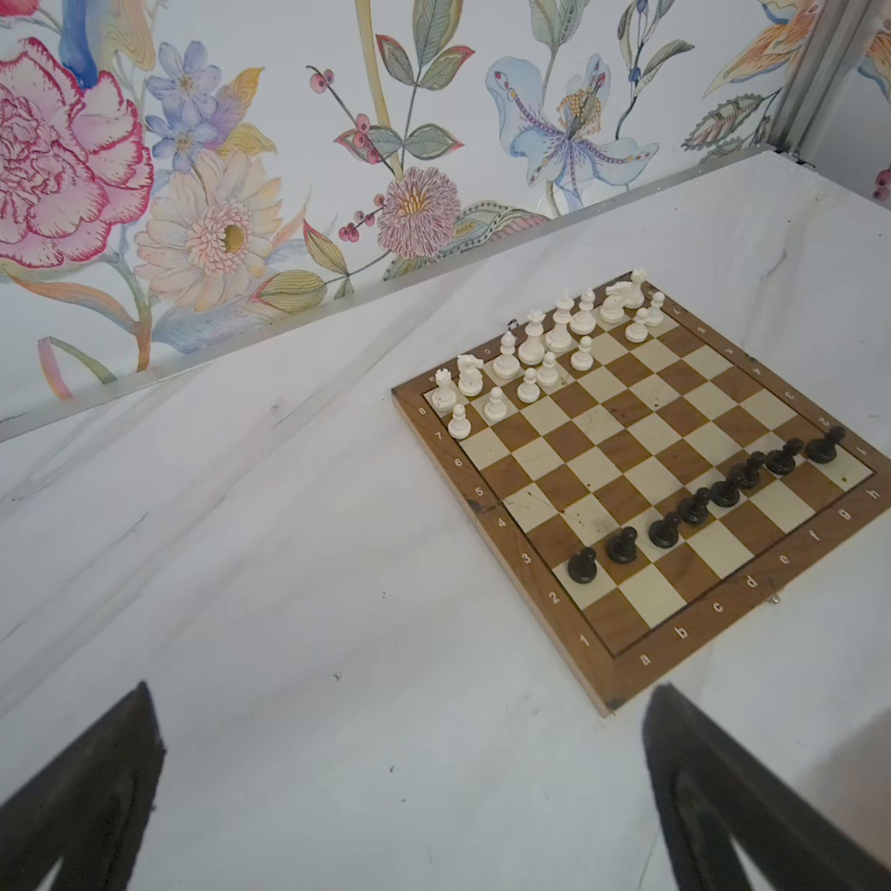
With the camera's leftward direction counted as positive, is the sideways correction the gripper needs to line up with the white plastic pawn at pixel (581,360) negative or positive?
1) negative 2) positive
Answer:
1)
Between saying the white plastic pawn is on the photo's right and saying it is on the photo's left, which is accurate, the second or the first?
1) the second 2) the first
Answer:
2)
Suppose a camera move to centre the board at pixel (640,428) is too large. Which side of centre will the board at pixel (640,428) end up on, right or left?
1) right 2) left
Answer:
2)
